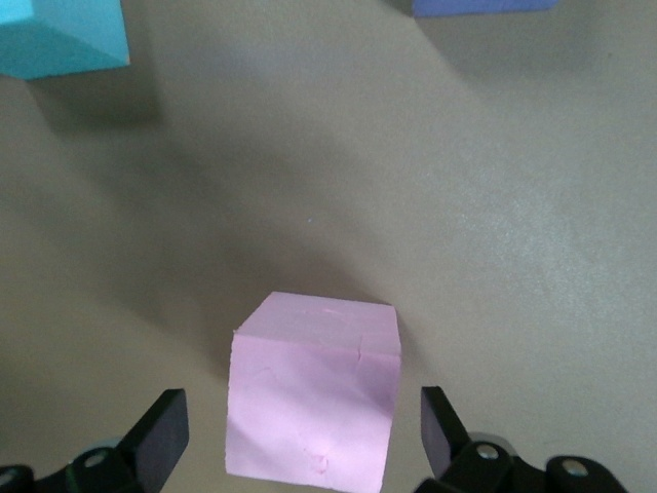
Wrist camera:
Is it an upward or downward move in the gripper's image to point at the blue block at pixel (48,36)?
Up.
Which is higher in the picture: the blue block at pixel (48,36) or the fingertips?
The blue block at pixel (48,36).
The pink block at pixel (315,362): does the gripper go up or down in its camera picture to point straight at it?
Up.
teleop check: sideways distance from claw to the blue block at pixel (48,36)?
9.6 centimetres left.
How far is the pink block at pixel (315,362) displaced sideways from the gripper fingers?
0.5 centimetres right.
